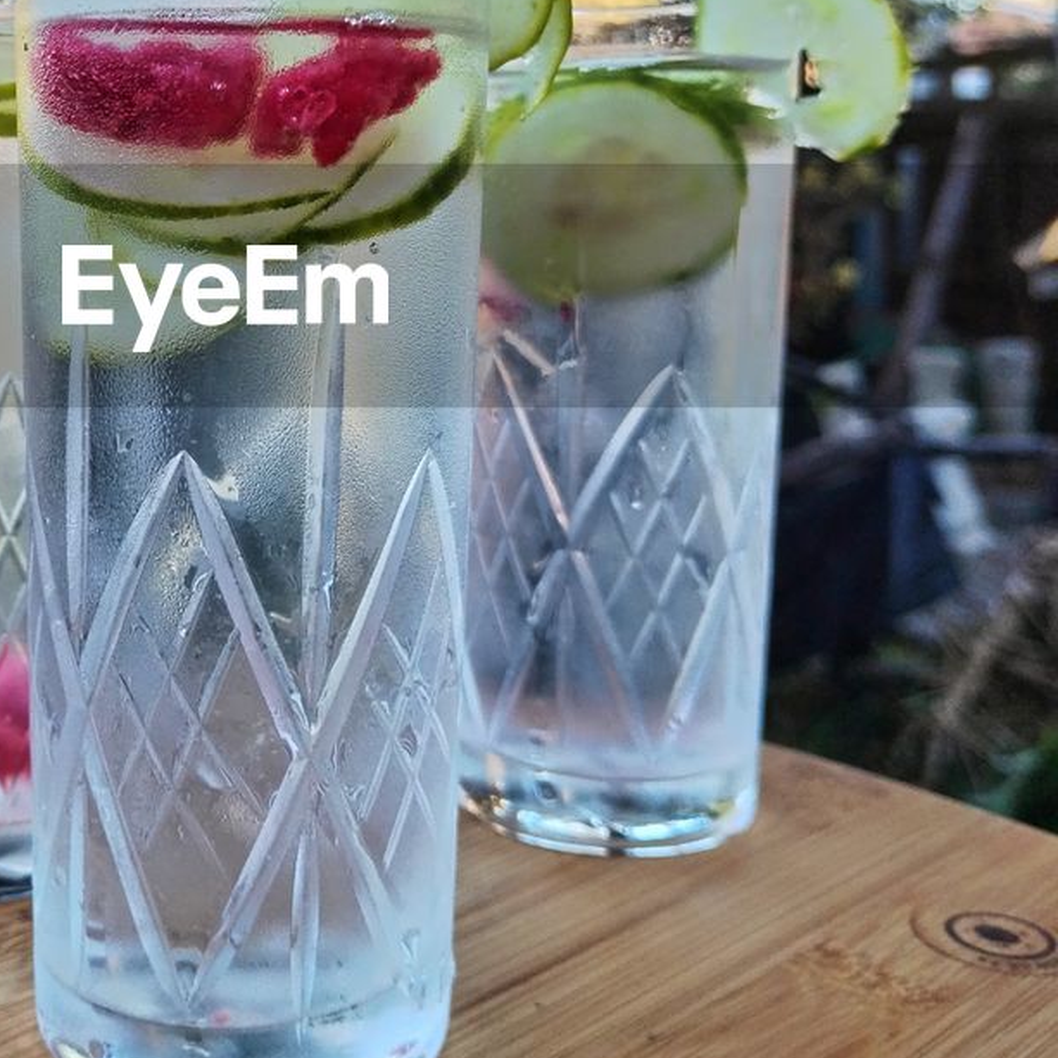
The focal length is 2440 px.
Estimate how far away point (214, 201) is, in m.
0.300
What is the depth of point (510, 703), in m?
0.405
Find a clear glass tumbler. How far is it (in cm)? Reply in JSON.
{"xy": [251, 513], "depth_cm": 30.5}
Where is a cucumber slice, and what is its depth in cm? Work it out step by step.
Position in the image: (610, 188)
Endpoints: (484, 220), (743, 159)
Size in the image = √((743 − 484)² + (220 − 159)²) = 266 px
Real size ≈ 4.2 cm
Depth = focal length × real size / size in the image = 2440 × 4.2 / 266 = 38.5 cm
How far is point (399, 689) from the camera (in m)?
0.315
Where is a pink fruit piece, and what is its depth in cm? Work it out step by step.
Position in the image: (149, 87)
Endpoints: (37, 76), (254, 94)
Size in the image = √((254 − 37)² + (94 − 76)²) = 218 px
Real size ≈ 2.7 cm
Depth = focal length × real size / size in the image = 2440 × 2.7 / 218 = 30.2 cm
